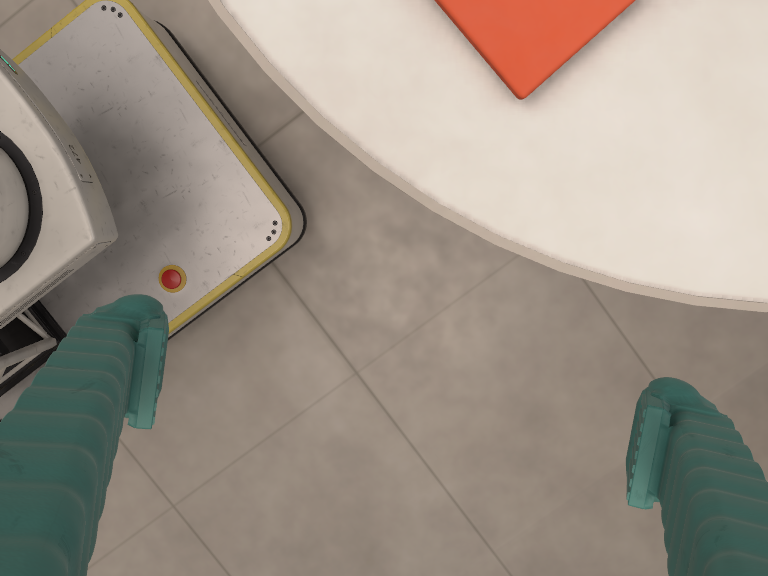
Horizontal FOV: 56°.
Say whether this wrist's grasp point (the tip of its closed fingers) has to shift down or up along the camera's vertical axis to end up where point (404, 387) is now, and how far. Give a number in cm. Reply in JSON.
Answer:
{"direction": "down", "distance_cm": 16.9}

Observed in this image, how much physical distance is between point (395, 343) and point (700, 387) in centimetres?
65.4

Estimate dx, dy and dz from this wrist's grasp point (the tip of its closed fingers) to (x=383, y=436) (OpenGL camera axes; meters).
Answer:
(-0.007, -0.276, -1.246)

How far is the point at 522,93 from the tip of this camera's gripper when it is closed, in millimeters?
486

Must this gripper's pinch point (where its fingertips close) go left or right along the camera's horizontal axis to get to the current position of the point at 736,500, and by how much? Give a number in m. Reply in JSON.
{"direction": "right", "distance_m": 0.078}

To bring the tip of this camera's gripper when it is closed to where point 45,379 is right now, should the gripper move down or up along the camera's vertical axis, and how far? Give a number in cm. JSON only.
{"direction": "up", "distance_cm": 2.0}

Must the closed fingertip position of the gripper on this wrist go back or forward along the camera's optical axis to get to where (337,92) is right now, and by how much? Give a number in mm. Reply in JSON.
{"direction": "forward", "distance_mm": 426}

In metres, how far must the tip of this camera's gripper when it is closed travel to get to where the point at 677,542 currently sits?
0.13

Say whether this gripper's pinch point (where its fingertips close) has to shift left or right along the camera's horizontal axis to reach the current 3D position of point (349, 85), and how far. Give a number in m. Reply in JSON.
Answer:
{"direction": "left", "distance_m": 0.040}

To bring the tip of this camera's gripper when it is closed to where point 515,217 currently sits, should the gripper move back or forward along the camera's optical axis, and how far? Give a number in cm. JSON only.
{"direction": "forward", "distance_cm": 43.9}

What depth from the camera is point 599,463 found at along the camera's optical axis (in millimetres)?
1548

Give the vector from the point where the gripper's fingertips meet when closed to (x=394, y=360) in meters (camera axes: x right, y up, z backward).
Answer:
(0.017, -0.111, -1.226)

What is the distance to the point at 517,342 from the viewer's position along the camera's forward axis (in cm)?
151.8

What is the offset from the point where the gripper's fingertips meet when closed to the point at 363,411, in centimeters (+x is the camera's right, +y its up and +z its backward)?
(-5.0, -22.2, -124.0)

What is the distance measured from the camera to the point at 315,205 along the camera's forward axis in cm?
148.8

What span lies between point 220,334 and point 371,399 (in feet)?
1.15

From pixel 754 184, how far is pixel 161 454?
4.193ft

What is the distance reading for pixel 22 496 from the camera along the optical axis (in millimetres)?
117

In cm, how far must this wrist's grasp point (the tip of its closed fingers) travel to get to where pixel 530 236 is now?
47.7

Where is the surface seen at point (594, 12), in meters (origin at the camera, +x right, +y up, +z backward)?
(0.203, 0.266, -0.695)
